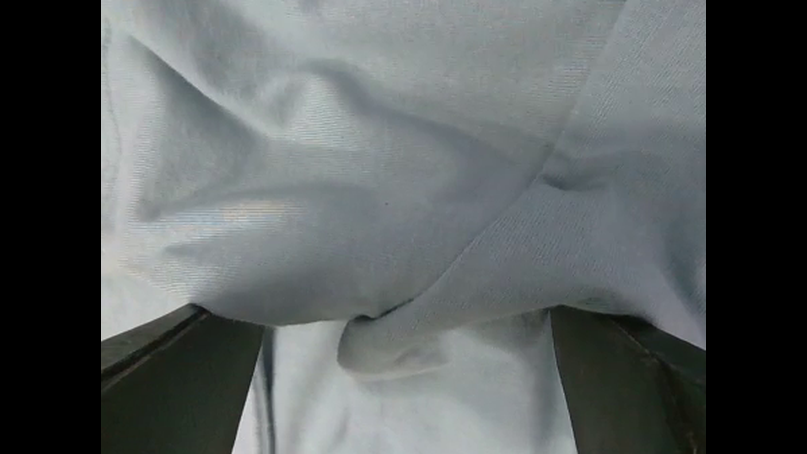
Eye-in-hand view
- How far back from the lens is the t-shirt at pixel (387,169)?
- 14 cm.
